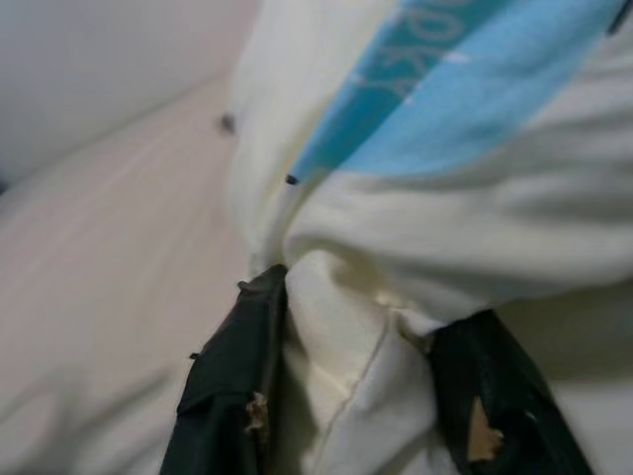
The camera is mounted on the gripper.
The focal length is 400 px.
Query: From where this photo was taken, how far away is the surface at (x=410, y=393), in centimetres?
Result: About 7.2 cm.
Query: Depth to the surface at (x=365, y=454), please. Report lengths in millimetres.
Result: About 67 mm.
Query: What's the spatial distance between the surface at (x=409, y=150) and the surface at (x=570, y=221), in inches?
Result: About 1.0 in.
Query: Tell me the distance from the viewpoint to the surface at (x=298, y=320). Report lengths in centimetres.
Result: About 8.0 cm.
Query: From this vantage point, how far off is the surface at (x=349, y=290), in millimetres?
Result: About 78 mm.
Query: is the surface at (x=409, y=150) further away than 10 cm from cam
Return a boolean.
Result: False
